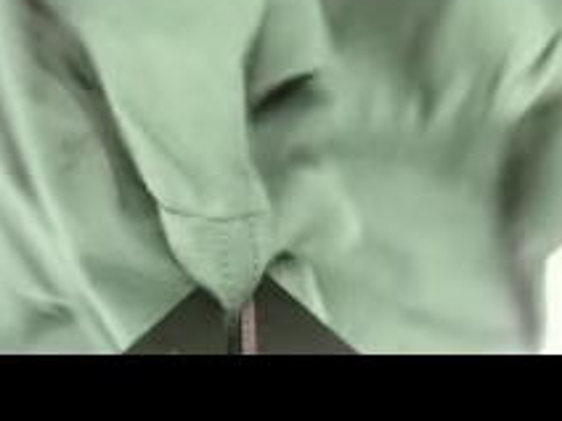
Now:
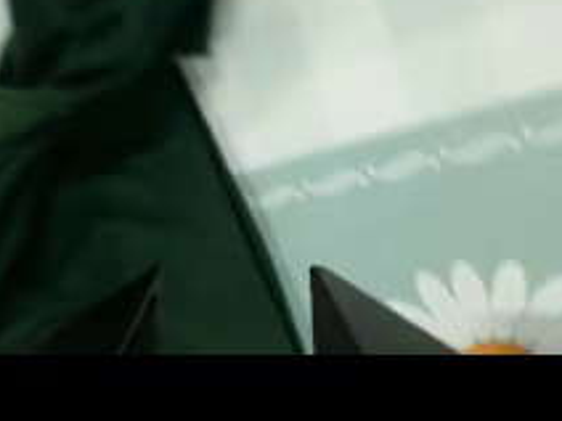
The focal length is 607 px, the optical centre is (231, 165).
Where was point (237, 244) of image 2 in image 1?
out of view
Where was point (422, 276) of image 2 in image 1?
out of view
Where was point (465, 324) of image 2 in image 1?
out of view
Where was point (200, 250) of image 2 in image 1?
out of view
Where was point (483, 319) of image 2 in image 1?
out of view
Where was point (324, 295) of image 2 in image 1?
on the gripper
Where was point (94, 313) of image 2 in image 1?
on the gripper
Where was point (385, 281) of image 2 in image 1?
out of view
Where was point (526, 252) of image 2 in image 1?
out of view
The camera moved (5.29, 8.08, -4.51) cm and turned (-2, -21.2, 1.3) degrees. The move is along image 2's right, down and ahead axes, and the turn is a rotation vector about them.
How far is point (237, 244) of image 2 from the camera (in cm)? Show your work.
Match in image 1: out of view, so can't triangulate
Depth ≈ 35.7 cm
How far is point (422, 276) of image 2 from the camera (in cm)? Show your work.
Match in image 1: out of view, so can't triangulate
Depth ≈ 31.3 cm
